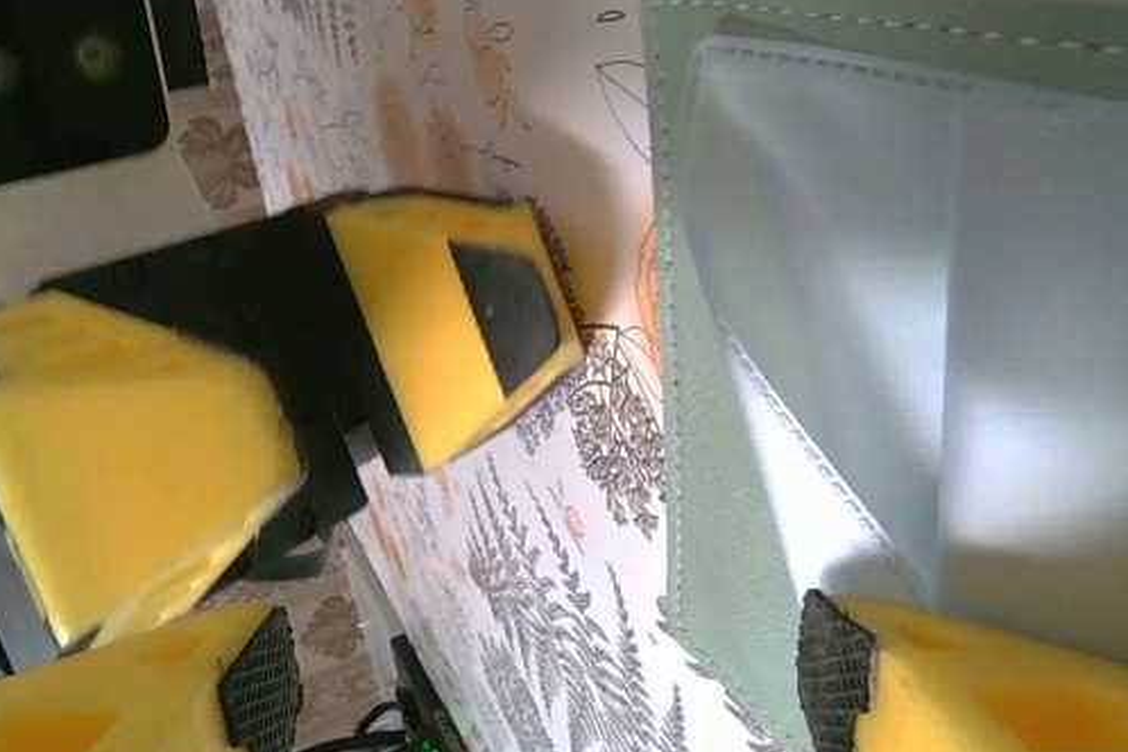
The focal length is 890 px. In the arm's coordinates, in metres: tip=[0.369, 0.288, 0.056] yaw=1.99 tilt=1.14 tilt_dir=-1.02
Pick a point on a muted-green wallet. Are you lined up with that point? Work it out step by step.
Muted-green wallet: pixel (1063, 44)
Spot straight below the gripper: (819, 528)
Gap right in the picture ≈ 0.011 m
Gap up in the picture ≈ 0.061 m
Picture right, in the arm's axes = (cos(yaw), sin(yaw)) = (cos(1.99), sin(1.99)) = (-0.407, 0.913)
Picture up, in the arm's axes = (-sin(yaw), cos(yaw)) = (-0.913, -0.407)
Move = gap right · picture right + gap up · picture up = 0.011 · (-0.407, 0.913) + 0.061 · (-0.913, -0.407) = (-0.060, -0.015) m
Goal = tip + move = (0.369, 0.288) + (-0.060, -0.015) = (0.309, 0.273) m
Length of the move = √((-0.060)² + (-0.015)²) = 0.062 m
Lined up (within 0.02 m)? 0.062 ≥ 0.02, so no
